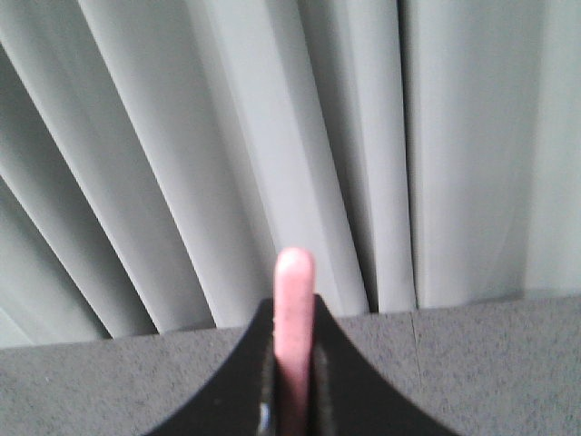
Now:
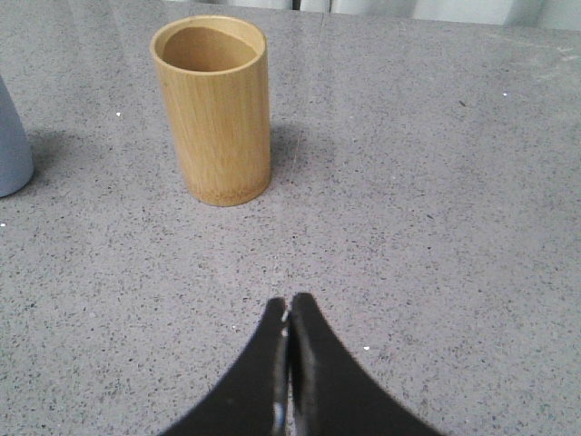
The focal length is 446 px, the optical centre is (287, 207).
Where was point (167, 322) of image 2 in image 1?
out of view
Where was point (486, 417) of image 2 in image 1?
out of view
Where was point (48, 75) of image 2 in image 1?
out of view
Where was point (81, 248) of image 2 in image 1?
out of view
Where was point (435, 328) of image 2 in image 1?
out of view
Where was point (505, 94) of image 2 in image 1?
out of view
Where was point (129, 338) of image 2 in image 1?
out of view
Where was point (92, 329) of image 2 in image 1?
out of view
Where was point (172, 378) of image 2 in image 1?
out of view
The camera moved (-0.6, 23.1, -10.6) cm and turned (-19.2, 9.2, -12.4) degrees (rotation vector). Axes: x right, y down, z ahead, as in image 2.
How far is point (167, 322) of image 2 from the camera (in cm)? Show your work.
Same point in image 1: out of view, so can't triangulate
Depth by eye ≈ 31.1 cm
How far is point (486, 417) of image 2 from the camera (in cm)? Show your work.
Same point in image 1: out of view, so can't triangulate
Depth by eye ≈ 27.2 cm
